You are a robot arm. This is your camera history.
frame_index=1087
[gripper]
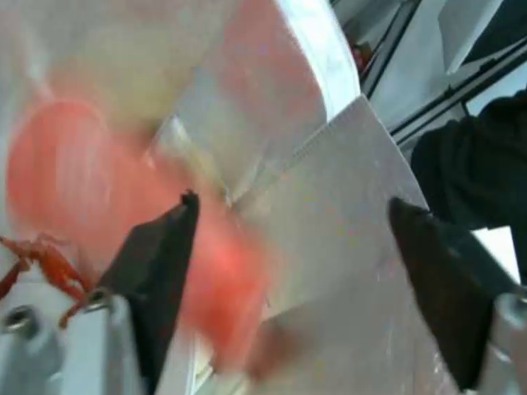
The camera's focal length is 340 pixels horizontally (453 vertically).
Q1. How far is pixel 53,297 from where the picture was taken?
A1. 1.1 ft

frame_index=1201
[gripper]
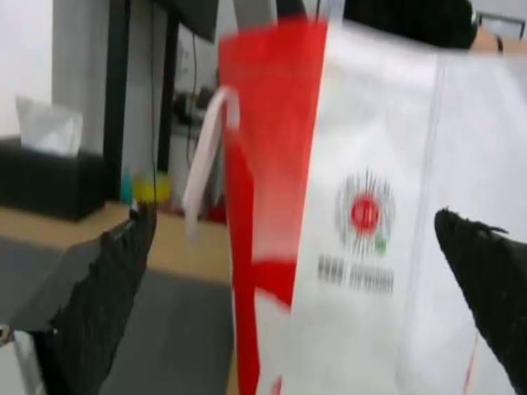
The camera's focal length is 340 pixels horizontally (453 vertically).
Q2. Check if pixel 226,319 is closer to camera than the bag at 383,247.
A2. no

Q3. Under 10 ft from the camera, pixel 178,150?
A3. yes

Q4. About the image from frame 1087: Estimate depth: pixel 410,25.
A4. 7.4 ft

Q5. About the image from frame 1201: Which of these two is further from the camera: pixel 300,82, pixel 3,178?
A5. pixel 3,178

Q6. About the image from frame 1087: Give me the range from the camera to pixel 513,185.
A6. 2.0 ft

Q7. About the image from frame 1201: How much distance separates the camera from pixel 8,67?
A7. 2.6 ft

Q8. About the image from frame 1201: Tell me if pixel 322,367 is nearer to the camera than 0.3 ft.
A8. no

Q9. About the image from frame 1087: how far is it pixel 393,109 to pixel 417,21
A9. 1.4 ft

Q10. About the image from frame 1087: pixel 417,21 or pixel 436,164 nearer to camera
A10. pixel 436,164

